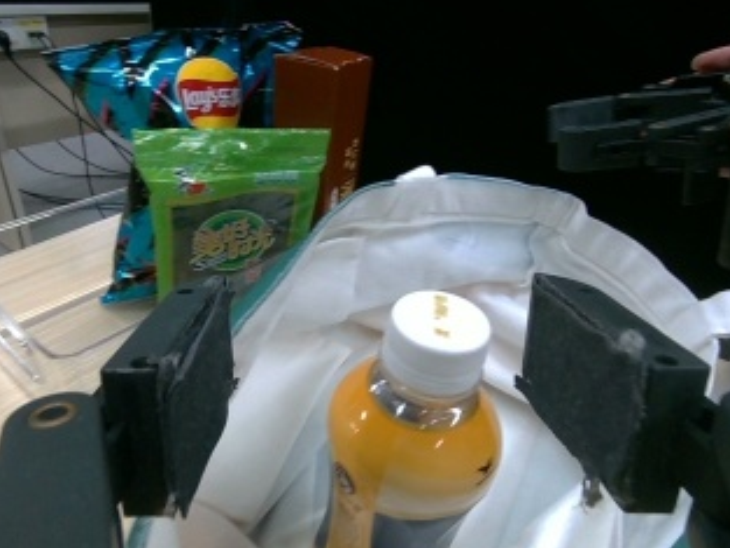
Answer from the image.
Operator: Could you estimate how far the bottle located at (418, 437) is from the camera? Measure in mm.
Robot: 152
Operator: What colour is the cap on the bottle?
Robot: White
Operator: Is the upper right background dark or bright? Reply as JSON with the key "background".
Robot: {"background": "dark"}
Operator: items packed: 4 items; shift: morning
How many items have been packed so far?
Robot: 4 items
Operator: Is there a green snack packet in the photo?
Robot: Yes, there is.
